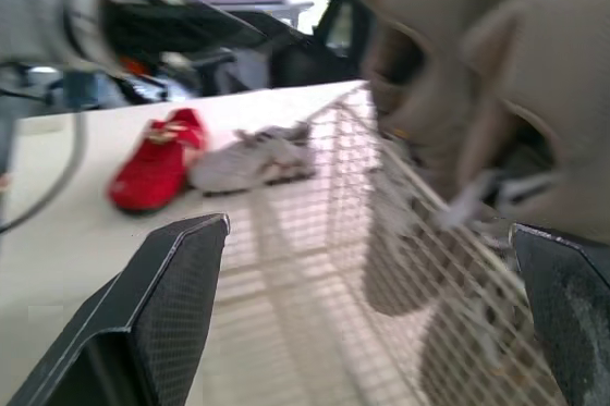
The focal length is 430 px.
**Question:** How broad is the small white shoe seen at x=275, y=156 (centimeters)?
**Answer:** Roughly 6.6 cm

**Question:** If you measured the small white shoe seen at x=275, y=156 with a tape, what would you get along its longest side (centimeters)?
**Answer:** Roughly 14.5 cm

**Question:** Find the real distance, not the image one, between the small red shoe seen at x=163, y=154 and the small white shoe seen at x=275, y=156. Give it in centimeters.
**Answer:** Roughly 12.9 cm

